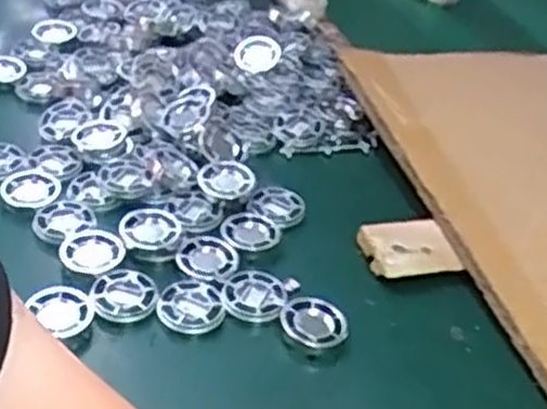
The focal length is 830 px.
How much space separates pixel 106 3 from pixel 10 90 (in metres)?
0.166

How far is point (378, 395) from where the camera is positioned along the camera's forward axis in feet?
1.589

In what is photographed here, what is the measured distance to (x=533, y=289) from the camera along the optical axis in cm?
53.0

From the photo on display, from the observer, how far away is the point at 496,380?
48.8 centimetres

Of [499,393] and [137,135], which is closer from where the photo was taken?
[499,393]

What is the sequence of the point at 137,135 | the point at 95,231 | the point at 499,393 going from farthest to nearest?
the point at 137,135, the point at 95,231, the point at 499,393

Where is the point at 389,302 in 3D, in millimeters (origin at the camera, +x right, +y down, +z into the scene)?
(73, 61, 529)

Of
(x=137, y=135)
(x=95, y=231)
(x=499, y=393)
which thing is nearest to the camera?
(x=499, y=393)

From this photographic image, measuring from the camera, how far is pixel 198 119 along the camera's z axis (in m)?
0.628

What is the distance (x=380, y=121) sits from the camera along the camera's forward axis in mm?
649

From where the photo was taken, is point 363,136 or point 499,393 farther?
point 363,136

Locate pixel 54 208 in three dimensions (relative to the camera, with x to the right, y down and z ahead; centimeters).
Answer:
(-14.6, 0.3, 55.0)

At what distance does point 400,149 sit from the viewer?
0.615 meters

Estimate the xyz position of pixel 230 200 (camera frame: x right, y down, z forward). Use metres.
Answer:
(-0.030, -0.003, 0.573)

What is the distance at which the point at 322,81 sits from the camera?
0.723 meters

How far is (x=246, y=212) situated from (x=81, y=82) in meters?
0.198

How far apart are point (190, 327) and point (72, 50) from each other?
0.323m

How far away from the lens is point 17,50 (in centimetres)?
72.4

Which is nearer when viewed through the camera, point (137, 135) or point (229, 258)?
point (229, 258)

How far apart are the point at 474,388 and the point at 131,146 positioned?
29.7cm

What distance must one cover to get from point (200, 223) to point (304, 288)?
0.281 feet

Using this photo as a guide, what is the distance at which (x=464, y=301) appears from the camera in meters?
0.530

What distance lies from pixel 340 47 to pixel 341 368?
35.3 centimetres
